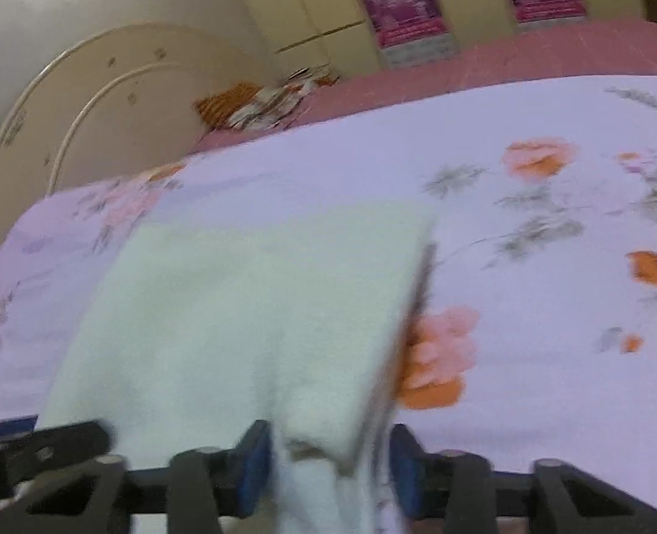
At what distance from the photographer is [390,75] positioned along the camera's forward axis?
182.5cm

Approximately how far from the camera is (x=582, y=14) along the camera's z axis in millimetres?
1813

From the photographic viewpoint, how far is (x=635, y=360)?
153mm

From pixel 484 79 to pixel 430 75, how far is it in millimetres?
406

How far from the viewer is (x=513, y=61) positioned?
4.273 feet

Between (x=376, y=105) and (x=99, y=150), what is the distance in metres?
0.940

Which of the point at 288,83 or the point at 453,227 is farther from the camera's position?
the point at 288,83

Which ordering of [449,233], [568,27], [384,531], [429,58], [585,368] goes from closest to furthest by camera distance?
[384,531], [585,368], [449,233], [568,27], [429,58]

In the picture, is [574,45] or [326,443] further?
[574,45]

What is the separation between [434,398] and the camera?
0.179 metres

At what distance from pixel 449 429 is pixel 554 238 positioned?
0.128 metres

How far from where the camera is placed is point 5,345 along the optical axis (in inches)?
16.00

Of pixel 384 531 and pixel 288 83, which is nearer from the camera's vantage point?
pixel 384 531

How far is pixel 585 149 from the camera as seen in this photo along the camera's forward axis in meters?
0.280

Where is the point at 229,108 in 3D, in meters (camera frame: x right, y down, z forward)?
(-0.408, -0.662, 1.766)

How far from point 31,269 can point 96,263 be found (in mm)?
158

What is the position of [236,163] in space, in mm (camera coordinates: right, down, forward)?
(-100, -115, 484)

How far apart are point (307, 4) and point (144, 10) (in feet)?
3.144

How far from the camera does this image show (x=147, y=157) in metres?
1.478

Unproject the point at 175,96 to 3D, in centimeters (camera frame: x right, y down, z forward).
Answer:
(-59.4, -68.7, 162.7)

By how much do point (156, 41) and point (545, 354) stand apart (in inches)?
72.16

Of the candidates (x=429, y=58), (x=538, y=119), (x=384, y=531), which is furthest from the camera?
(x=429, y=58)

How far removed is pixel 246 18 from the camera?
2207 mm
